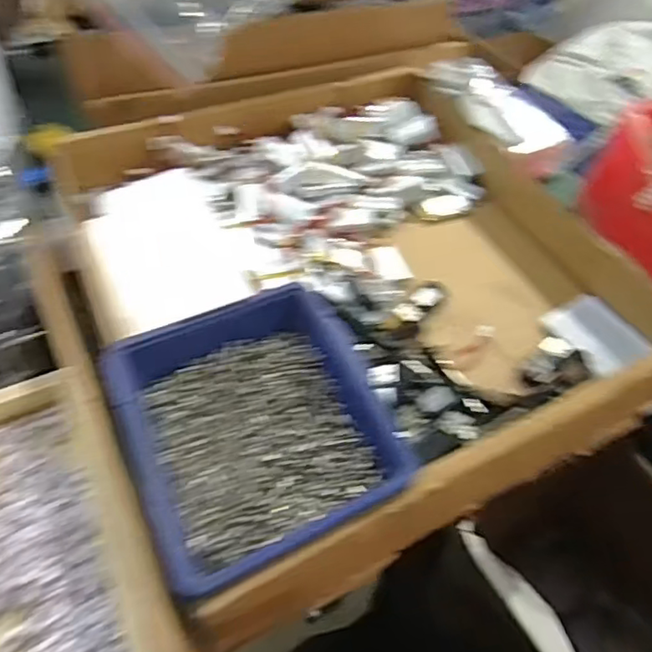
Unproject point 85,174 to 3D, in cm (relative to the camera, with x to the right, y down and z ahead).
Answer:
(-19.1, -12.3, 48.6)

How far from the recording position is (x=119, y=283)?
0.443m

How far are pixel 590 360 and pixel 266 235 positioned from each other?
256mm

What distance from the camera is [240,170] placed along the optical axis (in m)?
0.503

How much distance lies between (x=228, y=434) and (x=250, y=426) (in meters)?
0.013

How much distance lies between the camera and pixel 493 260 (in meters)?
0.475

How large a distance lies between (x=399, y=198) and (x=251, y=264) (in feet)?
0.480

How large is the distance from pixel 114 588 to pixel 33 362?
144mm

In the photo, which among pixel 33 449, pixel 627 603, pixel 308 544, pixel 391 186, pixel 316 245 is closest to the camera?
pixel 308 544

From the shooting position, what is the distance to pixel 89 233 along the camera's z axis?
46.5 cm

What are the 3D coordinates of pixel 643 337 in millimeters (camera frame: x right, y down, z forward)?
(230, 8, 424)

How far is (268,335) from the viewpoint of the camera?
375mm

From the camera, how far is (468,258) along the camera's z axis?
470 mm

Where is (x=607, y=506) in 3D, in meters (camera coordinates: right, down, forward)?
(0.397, 0.250, 0.857)

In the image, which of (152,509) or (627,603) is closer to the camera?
(152,509)

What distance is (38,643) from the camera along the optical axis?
30.7cm

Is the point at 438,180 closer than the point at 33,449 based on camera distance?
No

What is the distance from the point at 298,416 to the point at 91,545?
12.0 cm

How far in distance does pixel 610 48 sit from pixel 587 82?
140 mm

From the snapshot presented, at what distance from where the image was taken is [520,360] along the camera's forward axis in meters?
0.419

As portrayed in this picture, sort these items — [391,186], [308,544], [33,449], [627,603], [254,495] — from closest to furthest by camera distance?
[308,544]
[254,495]
[33,449]
[391,186]
[627,603]

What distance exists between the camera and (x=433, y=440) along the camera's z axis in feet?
1.166
